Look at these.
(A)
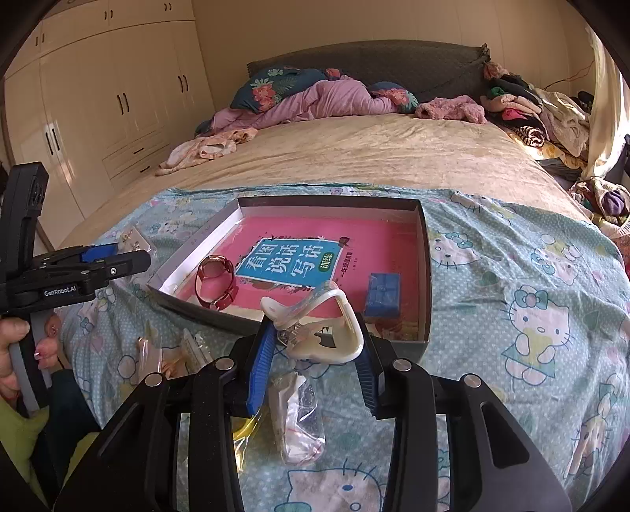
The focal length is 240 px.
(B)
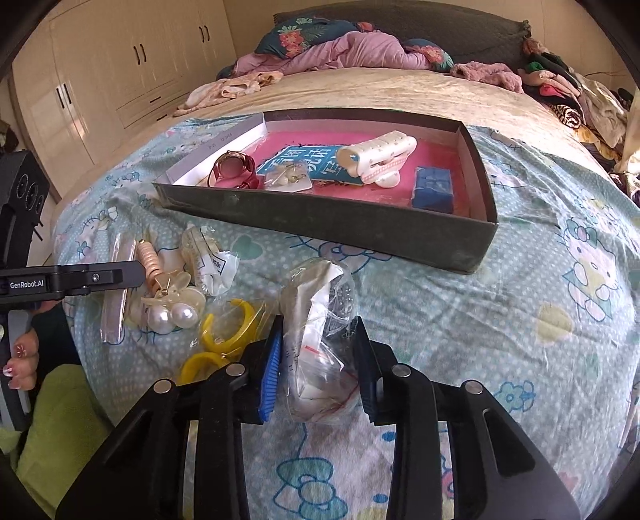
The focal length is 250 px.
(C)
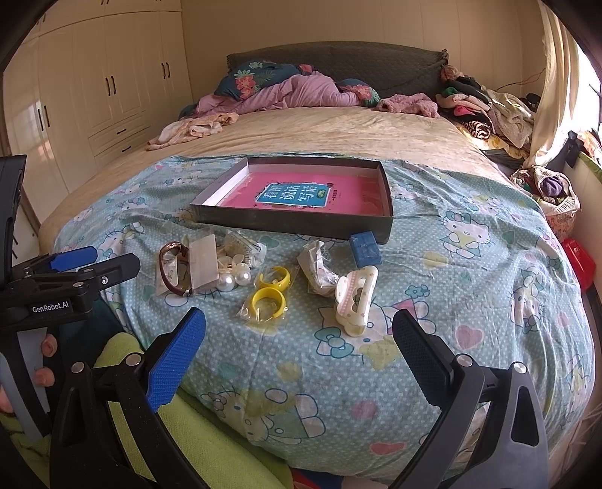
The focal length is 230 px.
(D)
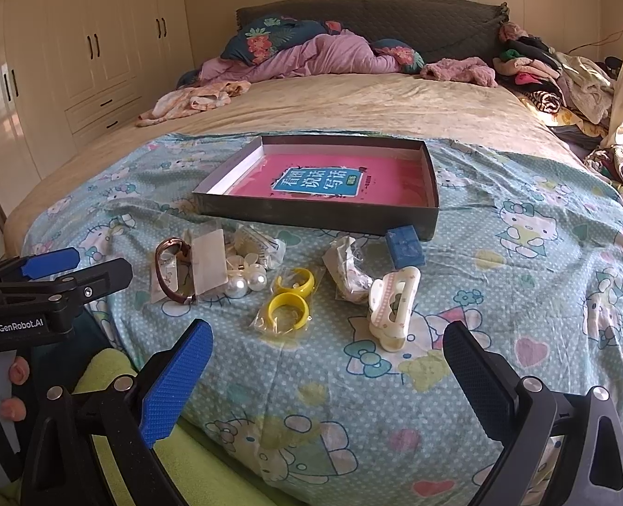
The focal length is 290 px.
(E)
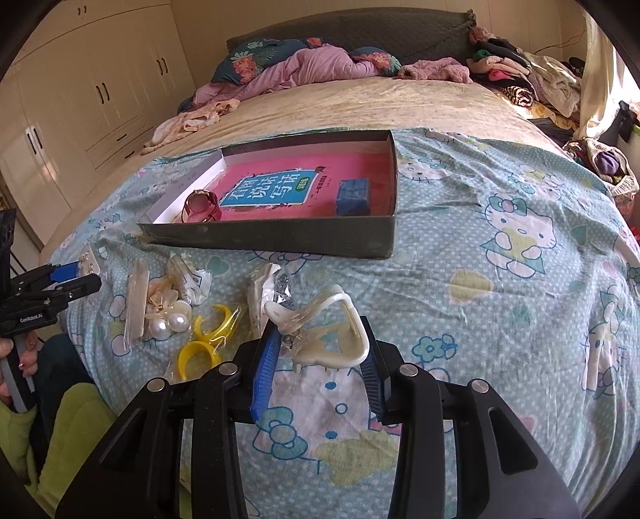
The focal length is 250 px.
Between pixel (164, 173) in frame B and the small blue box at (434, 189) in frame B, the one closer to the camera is the small blue box at (434, 189) in frame B.
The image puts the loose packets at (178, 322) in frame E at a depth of 18 centimeters.
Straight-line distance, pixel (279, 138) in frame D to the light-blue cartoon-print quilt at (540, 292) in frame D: 48 centimeters.
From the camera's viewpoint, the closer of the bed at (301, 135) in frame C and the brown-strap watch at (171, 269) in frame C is the brown-strap watch.
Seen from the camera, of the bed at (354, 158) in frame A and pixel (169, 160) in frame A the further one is pixel (169, 160) in frame A.
